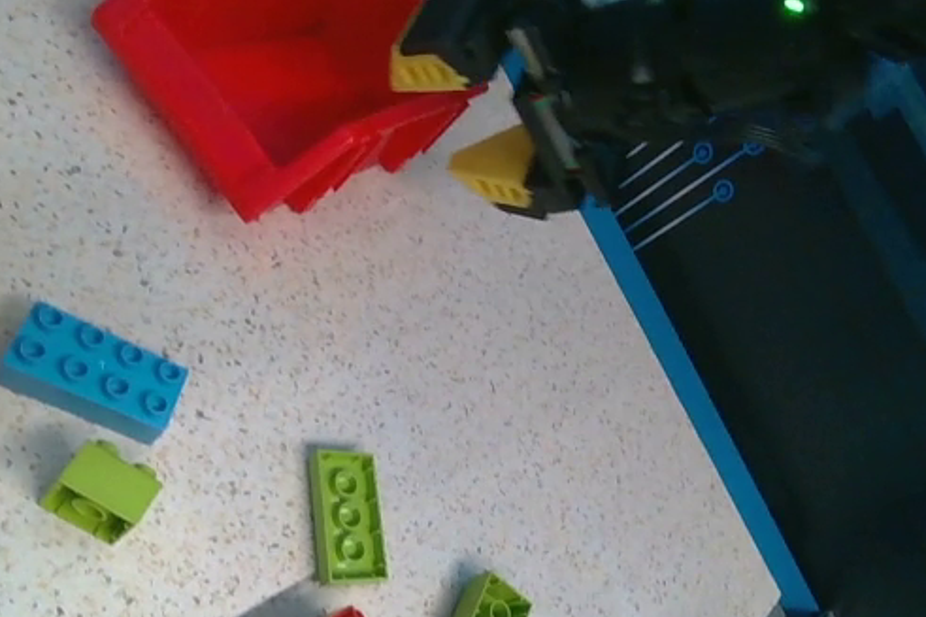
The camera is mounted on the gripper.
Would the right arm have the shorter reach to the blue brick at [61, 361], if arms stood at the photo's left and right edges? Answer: No.
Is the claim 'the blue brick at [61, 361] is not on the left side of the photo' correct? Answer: No.
